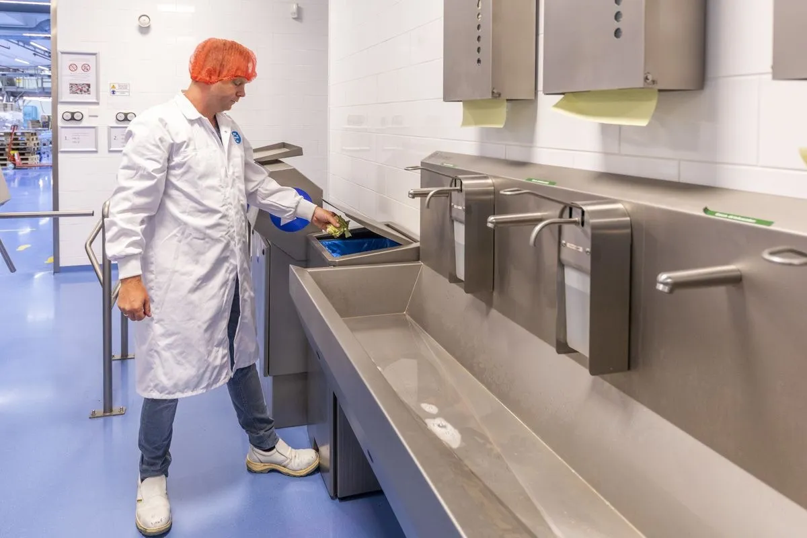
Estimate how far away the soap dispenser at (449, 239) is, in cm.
158.1
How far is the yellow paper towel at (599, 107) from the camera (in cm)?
119.7
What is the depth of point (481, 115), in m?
1.759
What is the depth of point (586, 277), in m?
1.080
